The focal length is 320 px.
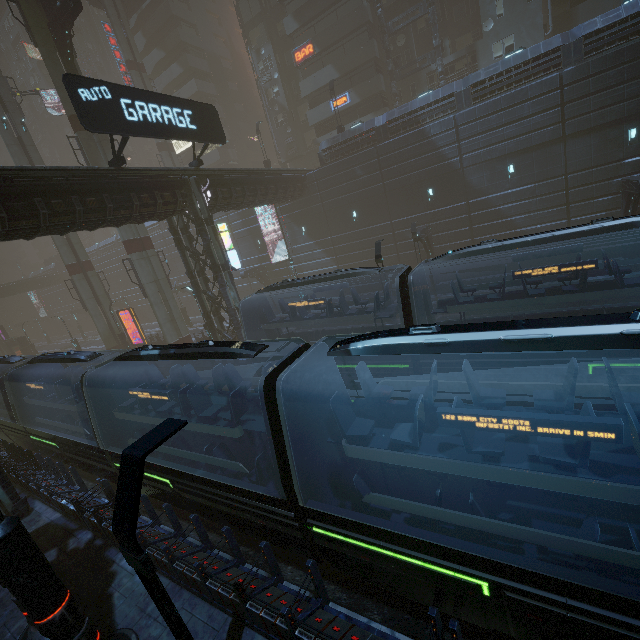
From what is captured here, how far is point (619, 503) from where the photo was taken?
516cm

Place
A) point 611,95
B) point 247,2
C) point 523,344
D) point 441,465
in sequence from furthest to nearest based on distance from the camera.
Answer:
point 247,2 > point 611,95 > point 441,465 > point 523,344

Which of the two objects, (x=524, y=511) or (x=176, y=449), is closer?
(x=524, y=511)

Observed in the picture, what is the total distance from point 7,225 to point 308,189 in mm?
22401

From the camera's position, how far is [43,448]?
15430mm

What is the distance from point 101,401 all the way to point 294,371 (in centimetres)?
837

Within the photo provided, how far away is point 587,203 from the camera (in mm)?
20875

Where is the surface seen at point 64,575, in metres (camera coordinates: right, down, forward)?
(-7.20, 7.20, 9.02)

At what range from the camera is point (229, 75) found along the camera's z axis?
164ft

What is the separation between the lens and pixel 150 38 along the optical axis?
149 feet

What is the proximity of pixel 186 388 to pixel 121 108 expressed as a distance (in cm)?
1282

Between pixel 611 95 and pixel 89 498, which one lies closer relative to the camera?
pixel 89 498

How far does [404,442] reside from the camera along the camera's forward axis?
17.3 ft

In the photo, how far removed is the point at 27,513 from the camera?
39.5 feet

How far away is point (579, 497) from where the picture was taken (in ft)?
19.2

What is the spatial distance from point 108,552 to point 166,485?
245cm

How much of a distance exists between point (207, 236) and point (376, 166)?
15089 mm

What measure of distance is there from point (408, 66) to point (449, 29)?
279 inches

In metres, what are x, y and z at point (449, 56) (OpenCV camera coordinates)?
(12.62, -25.68, 31.19)

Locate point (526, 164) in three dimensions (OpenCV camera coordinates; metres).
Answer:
(14.06, -10.58, 21.78)

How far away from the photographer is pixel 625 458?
4.46m

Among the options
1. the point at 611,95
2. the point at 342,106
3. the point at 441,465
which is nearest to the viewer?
the point at 441,465

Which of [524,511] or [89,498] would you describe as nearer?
[524,511]
